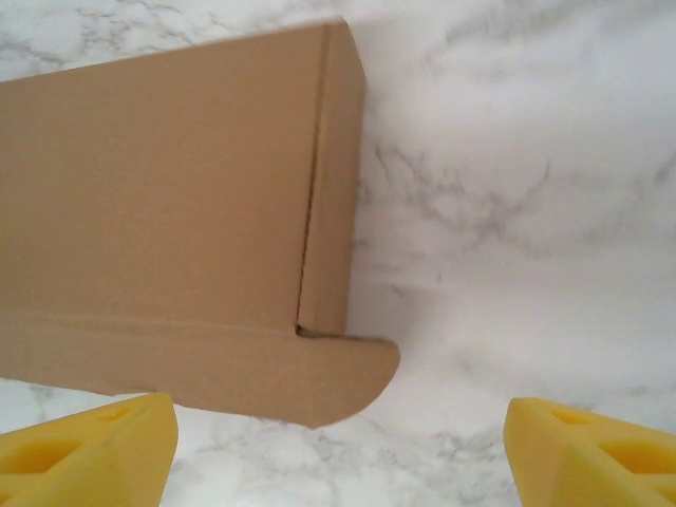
What advance is still needed to bring the fingertips level with the box located at (x=180, y=184)?
=> 14.4 centimetres.
Which way and how far, horizontally and vertically, to line the fingers up with the box located at (x=180, y=184)?
=> Left 8.5 centimetres, then up 1.5 centimetres.
